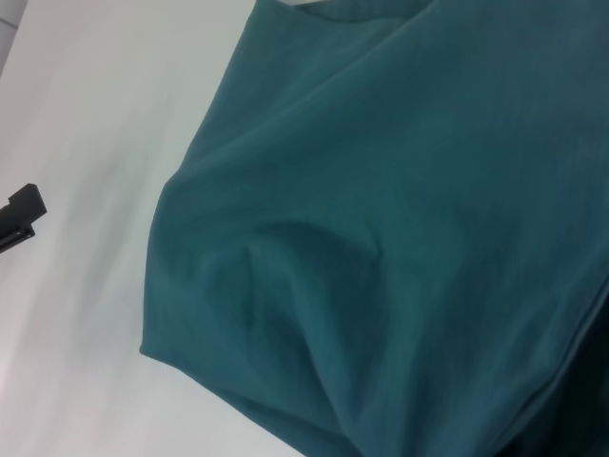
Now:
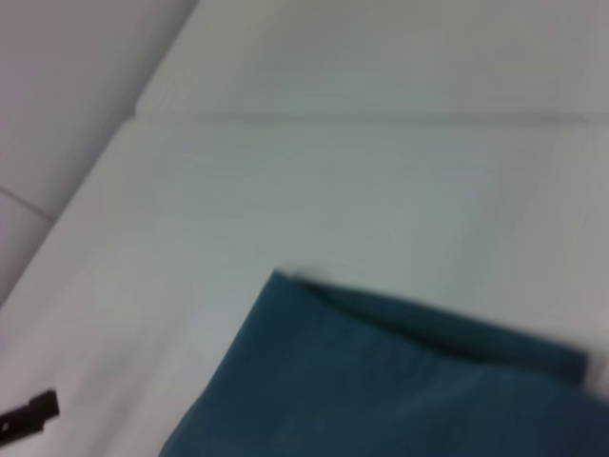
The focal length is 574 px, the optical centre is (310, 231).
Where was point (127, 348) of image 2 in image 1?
[116, 152]
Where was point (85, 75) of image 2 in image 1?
out of view
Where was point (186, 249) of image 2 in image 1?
[163, 32]
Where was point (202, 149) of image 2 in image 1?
out of view
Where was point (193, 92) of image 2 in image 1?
out of view
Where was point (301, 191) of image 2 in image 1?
out of view
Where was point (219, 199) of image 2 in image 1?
out of view
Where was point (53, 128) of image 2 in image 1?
out of view
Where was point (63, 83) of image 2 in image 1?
out of view
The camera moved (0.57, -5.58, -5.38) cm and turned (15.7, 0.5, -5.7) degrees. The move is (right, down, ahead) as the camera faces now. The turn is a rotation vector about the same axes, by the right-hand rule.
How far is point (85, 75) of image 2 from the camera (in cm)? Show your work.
Same point in image 1: out of view, so can't triangulate
Depth ≈ 75.2 cm
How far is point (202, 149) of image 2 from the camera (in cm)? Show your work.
Same point in image 1: out of view, so can't triangulate
Depth ≈ 61.1 cm
